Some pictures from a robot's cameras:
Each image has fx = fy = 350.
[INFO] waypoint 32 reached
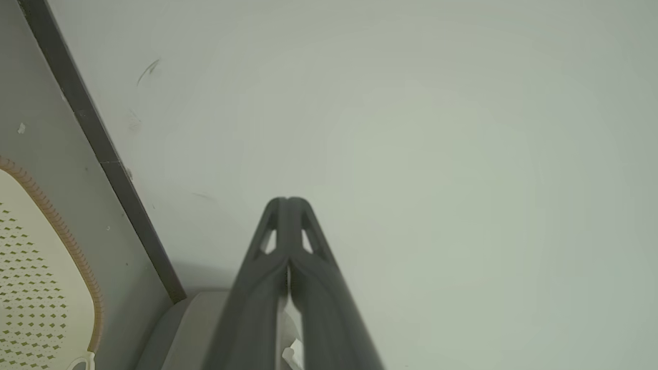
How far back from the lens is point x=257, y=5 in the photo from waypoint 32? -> Roughly 46.5 cm.
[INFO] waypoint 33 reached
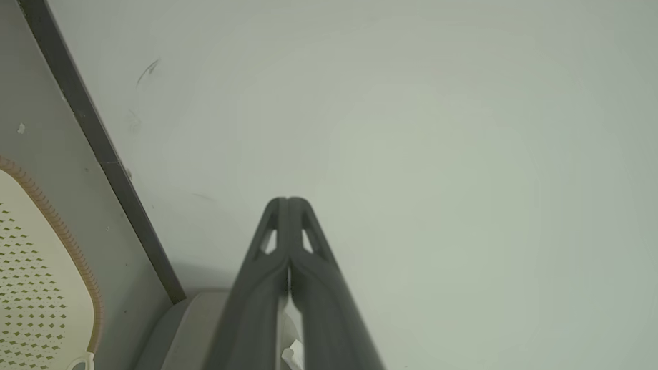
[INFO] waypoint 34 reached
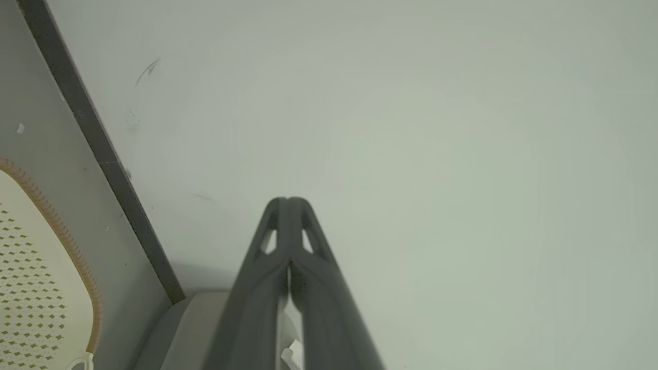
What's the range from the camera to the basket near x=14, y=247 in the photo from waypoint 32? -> Roughly 38.4 cm.
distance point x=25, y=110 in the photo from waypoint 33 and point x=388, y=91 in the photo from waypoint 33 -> Roughly 54.6 cm.
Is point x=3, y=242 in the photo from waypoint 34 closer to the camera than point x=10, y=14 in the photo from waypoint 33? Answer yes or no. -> Yes.
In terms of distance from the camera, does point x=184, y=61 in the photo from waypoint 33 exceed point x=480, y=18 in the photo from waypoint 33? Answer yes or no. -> Yes.
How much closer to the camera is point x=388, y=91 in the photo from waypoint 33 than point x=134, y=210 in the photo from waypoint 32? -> 22.3 cm.
